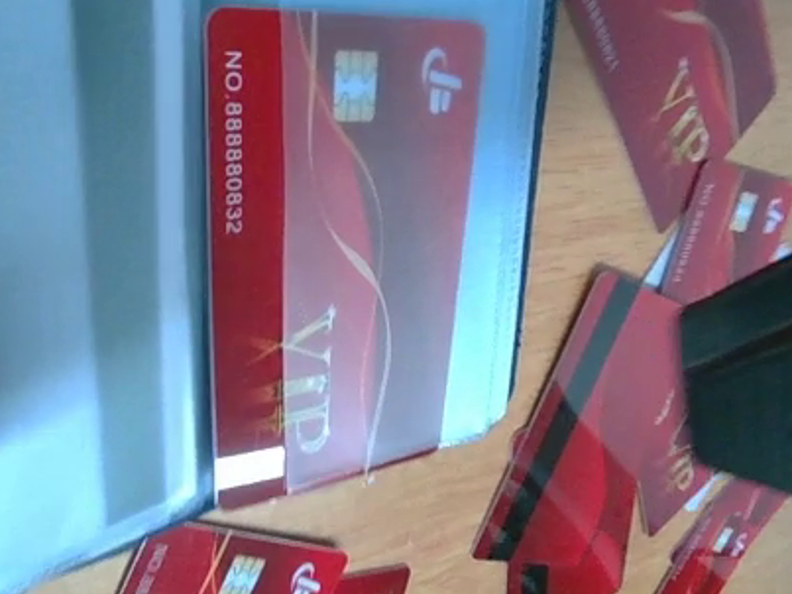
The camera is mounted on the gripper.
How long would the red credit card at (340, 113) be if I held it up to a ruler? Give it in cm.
~8.4 cm

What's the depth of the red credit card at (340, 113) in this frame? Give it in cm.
~12.6 cm

